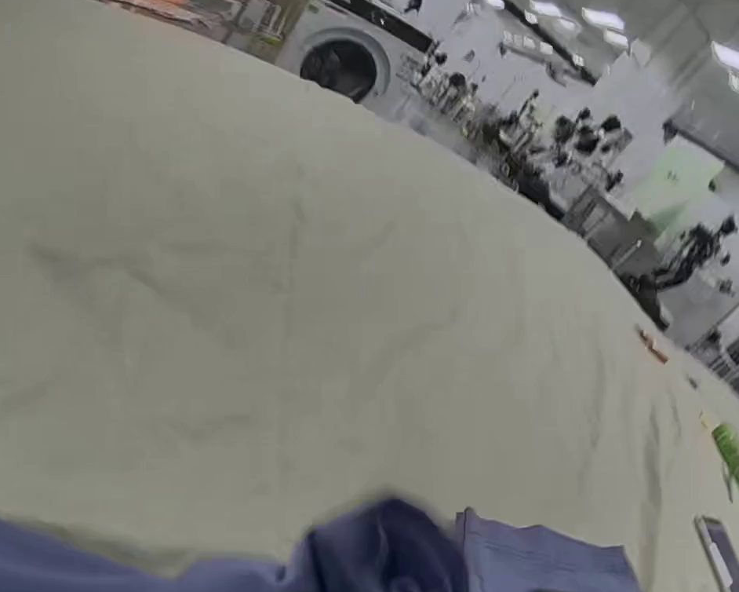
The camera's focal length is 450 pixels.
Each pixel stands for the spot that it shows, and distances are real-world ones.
How far is point x=160, y=177 from point x=667, y=228? About 563.0 centimeters.
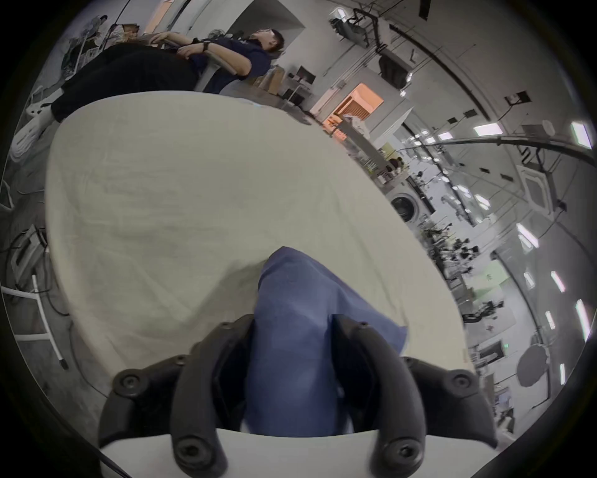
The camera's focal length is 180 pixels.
How far is point x=445, y=266 from point x=340, y=108? About 669.7 centimeters.
